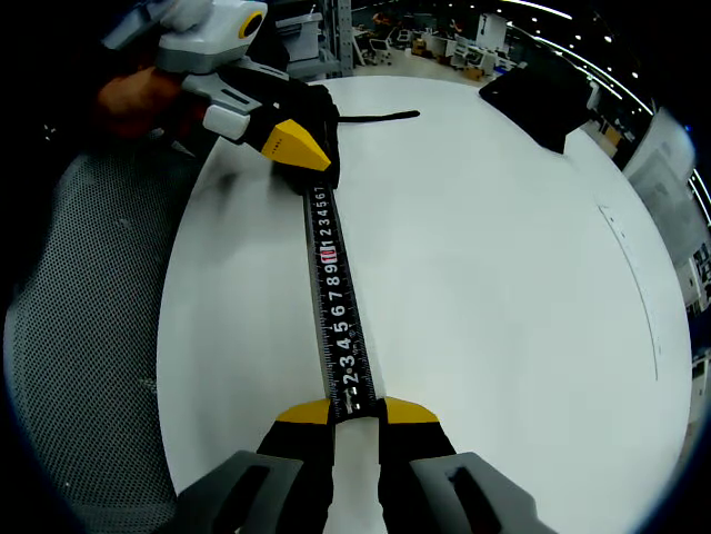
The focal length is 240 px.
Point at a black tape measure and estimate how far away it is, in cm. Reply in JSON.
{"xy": [341, 344], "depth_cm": 12.0}
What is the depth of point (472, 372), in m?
0.13
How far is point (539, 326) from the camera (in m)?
0.14
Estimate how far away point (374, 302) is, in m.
0.15
